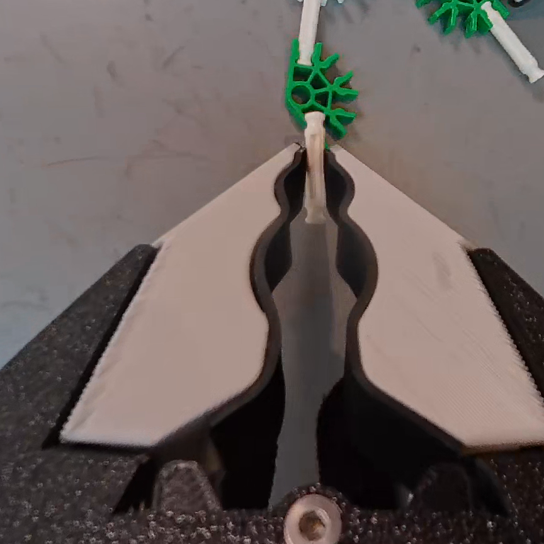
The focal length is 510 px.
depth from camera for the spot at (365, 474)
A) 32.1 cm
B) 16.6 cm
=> B
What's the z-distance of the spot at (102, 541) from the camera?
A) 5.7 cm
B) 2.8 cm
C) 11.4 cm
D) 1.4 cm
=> A
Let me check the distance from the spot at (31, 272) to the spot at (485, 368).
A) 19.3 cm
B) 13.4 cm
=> B
